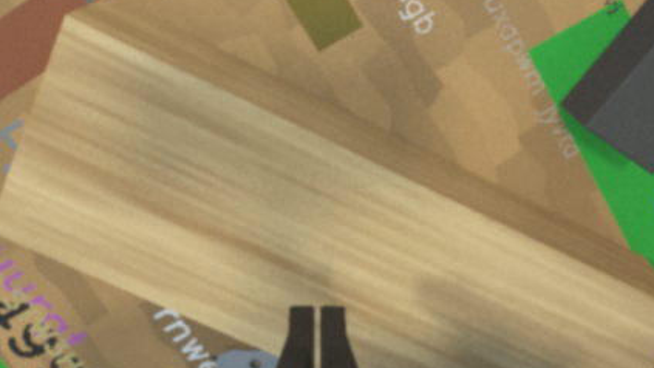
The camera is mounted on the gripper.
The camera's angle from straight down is 23 deg.
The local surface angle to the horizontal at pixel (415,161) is 90 deg.
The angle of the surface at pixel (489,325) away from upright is 90 deg.
